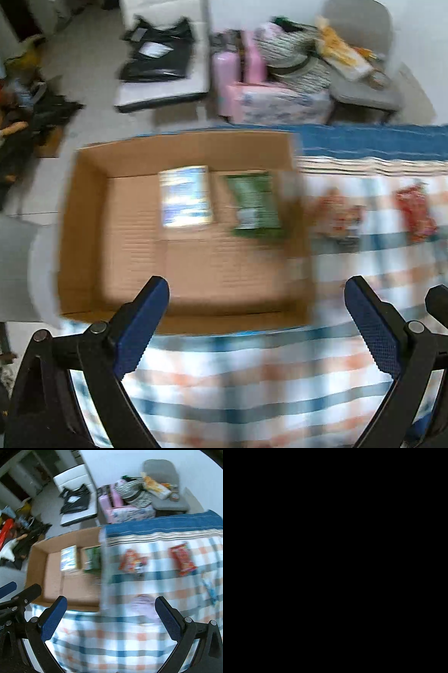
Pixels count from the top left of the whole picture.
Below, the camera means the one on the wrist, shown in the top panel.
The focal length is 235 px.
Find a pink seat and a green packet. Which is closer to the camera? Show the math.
Pink seat: at (256, 64), depth ≈ 84.0 cm
Green packet: at (253, 202), depth ≈ 31.1 cm
Comparison: 31.1 < 84.0
Answer: green packet
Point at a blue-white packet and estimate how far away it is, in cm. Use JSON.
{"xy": [186, 196], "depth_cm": 31.3}
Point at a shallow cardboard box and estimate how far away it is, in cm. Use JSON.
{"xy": [93, 241], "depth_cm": 30.9}
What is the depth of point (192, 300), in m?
0.310
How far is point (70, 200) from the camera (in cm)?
25.5
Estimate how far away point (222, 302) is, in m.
0.312
